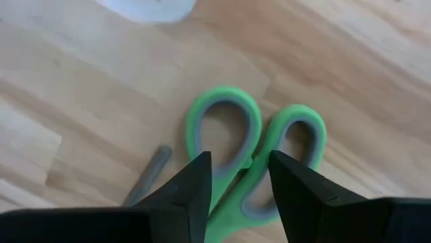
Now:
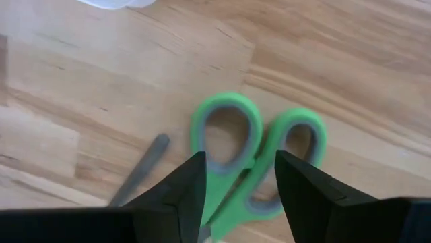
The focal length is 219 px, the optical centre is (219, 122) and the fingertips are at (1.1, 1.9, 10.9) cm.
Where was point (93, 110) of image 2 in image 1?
[82, 114]
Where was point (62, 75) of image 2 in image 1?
[55, 71]
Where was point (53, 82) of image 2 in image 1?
[43, 77]
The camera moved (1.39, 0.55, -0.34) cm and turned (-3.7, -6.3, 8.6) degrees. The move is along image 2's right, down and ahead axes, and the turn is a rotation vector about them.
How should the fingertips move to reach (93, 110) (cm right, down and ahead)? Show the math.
In image 1: (82, 114)
Lens distortion: small
With the camera's turn undone = (82, 114) rotated by (3.7, 6.3, -8.6) degrees = (113, 118)
Parallax in x = 113 - 93 = 20 px
Pixels from centre = 113 - 219 = -106 px
Depth = (focal length · move right - pixels from centre · move ahead) / parallax = (219 · 1.39 - (-106) · (-0.34)) / 20 = (304.41 - 36.04) / 20 = 268.37 / 20 = 13.4 cm
Right of the camera = (x - centre x) · depth / focal length = (93 - 219) · 13.4 / 219 = -7.7 cm
Down from the camera = (y - centre y) · depth / focal length = (110 - 122) · 13.4 / 219 = -0.7 cm
From the fingertips = (right, down, depth) - fingertips = (-7.7, -0.7, 13.4) - (1.1, 1.9, 10.9) = (-8.8, -2.6, 2.5) cm
If I closed now, would that point be between the fingertips? no
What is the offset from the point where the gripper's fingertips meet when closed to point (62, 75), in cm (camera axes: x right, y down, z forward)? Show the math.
In image 1: (55, 71)
Lens distortion: small
With the camera's turn undone = (55, 71) rotated by (3.7, 6.3, -8.6) degrees = (82, 82)
Parallax in x = 82 - 62 = 20 px
Pixels from centre = 82 - 219 = -137 px
Depth = (focal length · move right - pixels from centre · move ahead) / parallax = (219 · 1.39 - (-137) · (-0.34)) / 20 = (304.41 - 46.58) / 20 = 257.83 / 20 = 12.9 cm
Right of the camera = (x - centre x) · depth / focal length = (62 - 219) · 12.9 / 219 = -9.2 cm
Down from the camera = (y - centre y) · depth / focal length = (75 - 122) · 12.9 / 219 = -2.8 cm
From the fingertips = (right, down, depth) - fingertips = (-9.2, -2.8, 12.9) - (1.1, 1.9, 10.9) = (-10.3, -4.7, 2.0) cm
If I closed now, would that point be between the fingertips? no
